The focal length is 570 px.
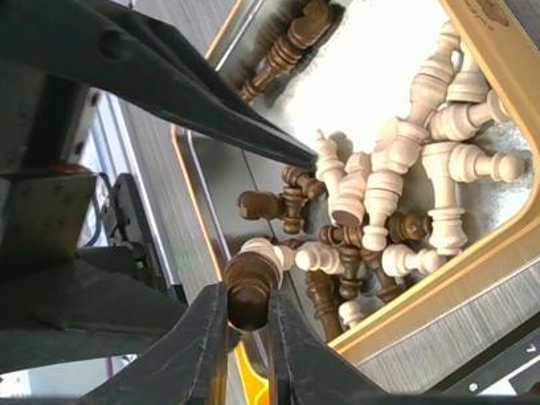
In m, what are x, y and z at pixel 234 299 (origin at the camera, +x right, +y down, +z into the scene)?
(-0.009, 0.025, 0.147)

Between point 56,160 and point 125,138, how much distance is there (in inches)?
14.20

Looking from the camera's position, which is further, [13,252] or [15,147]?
[13,252]

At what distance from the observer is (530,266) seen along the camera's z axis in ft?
0.773

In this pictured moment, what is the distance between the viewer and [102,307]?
0.666ft

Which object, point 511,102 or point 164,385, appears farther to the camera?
point 511,102

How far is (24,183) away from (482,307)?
194 millimetres

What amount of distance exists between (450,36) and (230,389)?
280 millimetres

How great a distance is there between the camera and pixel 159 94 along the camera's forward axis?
164 mm

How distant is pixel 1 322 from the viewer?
0.568 feet

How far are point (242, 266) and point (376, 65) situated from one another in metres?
0.180

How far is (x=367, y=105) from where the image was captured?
30.5 cm

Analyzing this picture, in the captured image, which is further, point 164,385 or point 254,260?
point 254,260

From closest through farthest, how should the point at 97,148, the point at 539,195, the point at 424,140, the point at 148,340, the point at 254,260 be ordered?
the point at 254,260, the point at 539,195, the point at 148,340, the point at 424,140, the point at 97,148

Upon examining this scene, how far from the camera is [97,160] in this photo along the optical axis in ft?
2.004

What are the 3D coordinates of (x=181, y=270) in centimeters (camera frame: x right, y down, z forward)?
(-7.3, 5.7, 46.9)

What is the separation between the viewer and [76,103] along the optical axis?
198 millimetres

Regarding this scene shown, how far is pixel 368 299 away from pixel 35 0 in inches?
8.65

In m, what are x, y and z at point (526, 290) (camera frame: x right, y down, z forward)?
(0.106, 0.037, 0.236)

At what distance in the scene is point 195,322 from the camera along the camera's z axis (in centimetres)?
11.5

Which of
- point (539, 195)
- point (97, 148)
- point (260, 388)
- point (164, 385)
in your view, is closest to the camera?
point (164, 385)

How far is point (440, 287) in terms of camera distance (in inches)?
8.51

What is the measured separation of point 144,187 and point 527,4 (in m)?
0.360
